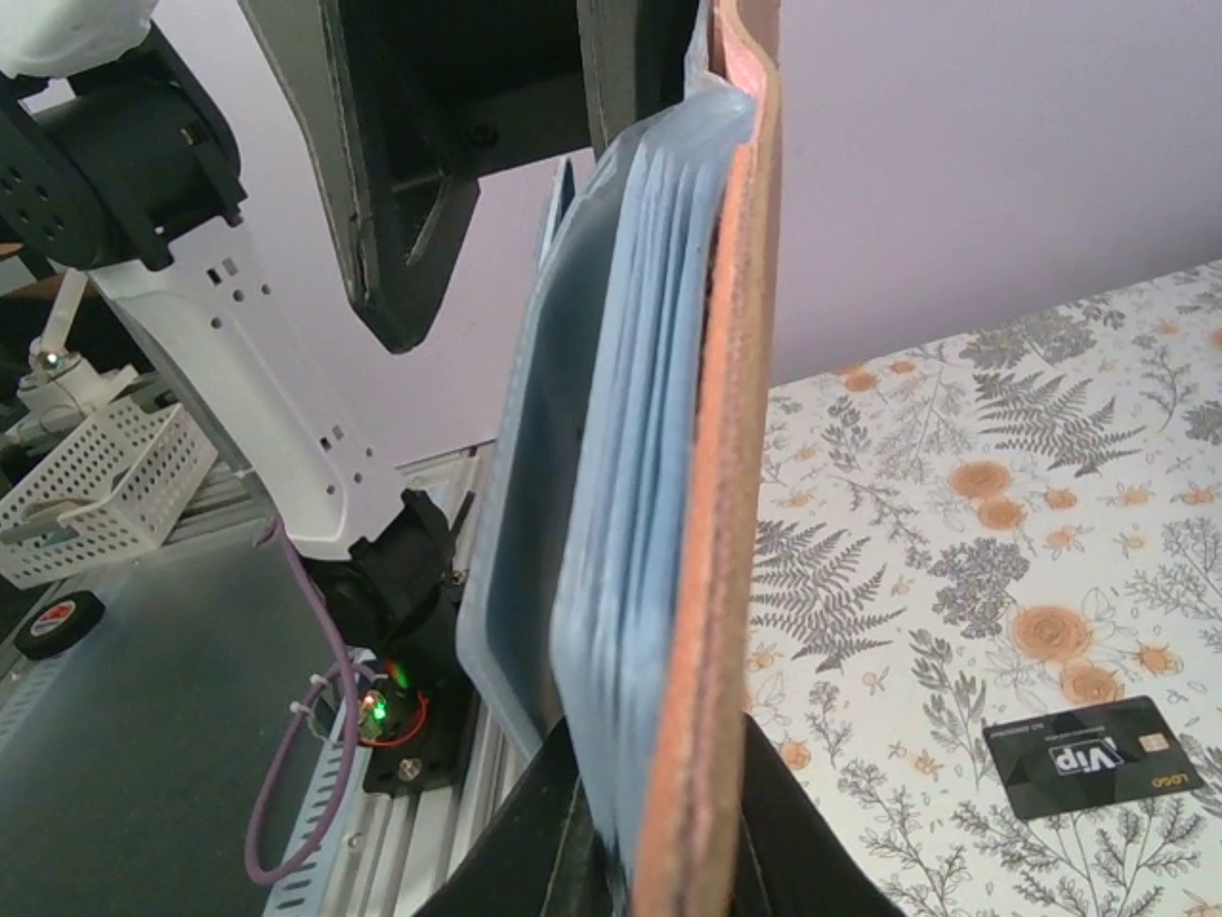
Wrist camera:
Operator: is the black card thinner than 2.1 centimeters across
Robot: no
Operator: How far does the black card extend at its longest?
Robot: 8.5 centimeters
Operator: How much distance separates the camera from the black card?
Robot: 40.3 centimeters
